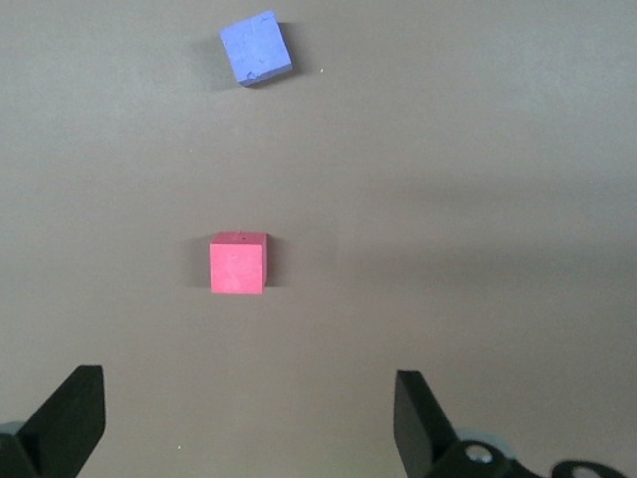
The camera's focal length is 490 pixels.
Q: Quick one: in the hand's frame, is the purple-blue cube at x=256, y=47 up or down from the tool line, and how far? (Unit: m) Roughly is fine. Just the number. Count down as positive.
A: -0.20
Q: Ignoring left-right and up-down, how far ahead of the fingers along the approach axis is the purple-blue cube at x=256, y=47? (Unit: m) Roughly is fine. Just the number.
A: 0.37
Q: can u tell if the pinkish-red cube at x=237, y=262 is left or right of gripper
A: left
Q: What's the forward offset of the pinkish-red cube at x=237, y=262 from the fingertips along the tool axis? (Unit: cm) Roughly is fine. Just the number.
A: 40
